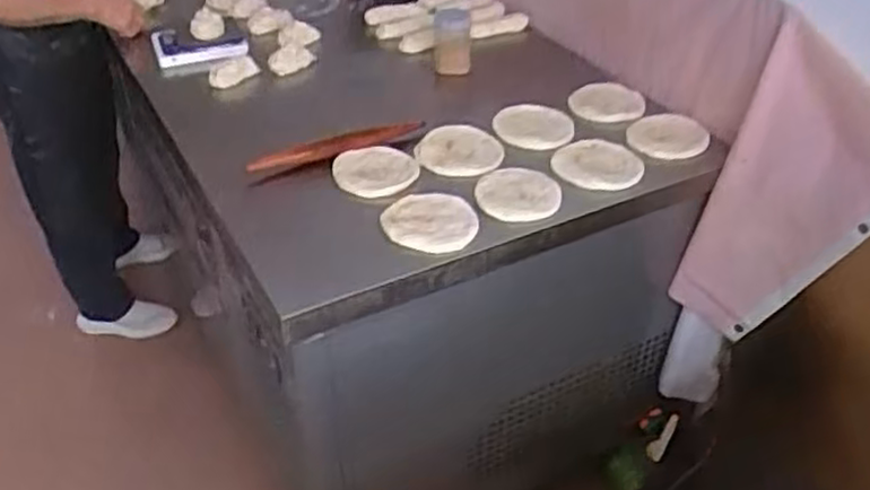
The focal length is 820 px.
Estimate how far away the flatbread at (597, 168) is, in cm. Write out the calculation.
Endpoints: (550, 162), (644, 166)
Real span ≈ 14.7 cm
Span in pixels = √((644 − 550)² + (166 − 162)²) = 94 px
Depth = focal length × real span ÷ span in pixels = 820 × 14.7 ÷ 94 = 128.2 cm
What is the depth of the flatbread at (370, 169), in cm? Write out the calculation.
Endpoints: (333, 179), (419, 165)
Real span ≈ 13.4 cm
Span in pixels = √((419 − 333)² + (179 − 165)²) = 87 px
Depth = focal length × real span ÷ span in pixels = 820 × 13.4 ÷ 87 = 126.3 cm
